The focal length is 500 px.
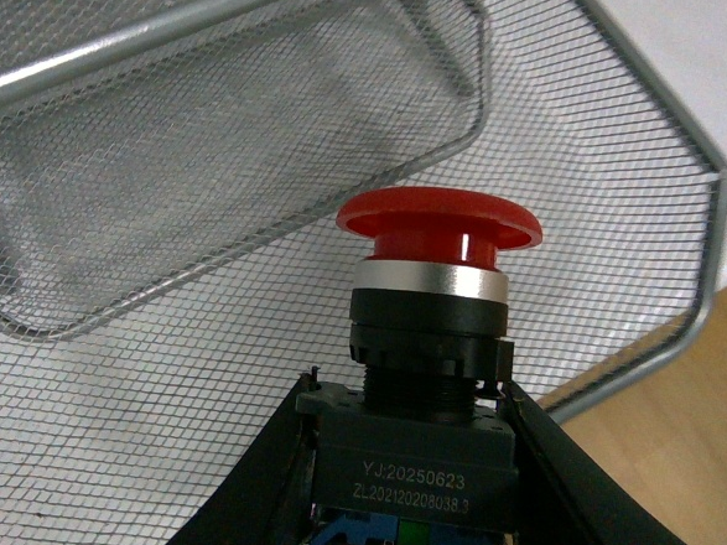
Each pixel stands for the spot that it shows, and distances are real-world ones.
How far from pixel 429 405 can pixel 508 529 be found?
0.069 ft

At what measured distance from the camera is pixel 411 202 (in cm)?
8.0

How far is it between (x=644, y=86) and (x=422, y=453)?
0.425 feet

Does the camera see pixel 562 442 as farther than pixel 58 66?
No

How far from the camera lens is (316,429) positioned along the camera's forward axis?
0.09m

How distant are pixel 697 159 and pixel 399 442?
0.431 feet

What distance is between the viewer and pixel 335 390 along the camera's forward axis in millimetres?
91

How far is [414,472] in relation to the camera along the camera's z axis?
7.5 centimetres

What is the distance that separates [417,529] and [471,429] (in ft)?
0.06

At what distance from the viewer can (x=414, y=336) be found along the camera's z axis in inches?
3.16

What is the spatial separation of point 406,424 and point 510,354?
27 mm

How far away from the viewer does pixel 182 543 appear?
0.199ft

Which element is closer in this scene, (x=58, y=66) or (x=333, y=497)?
(x=333, y=497)

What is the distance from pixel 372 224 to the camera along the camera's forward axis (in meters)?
0.09

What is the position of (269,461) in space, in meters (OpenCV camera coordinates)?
(-0.015, 0.029, 0.076)

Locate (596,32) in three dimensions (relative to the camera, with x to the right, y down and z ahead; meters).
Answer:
(0.076, -0.078, 0.161)

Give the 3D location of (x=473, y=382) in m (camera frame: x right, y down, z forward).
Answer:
(0.019, 0.018, 0.084)

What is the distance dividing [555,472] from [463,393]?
0.70 inches

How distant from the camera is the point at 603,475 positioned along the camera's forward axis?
7.4 cm

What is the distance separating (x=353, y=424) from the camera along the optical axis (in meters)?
0.08

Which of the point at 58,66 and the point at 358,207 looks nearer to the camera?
the point at 358,207
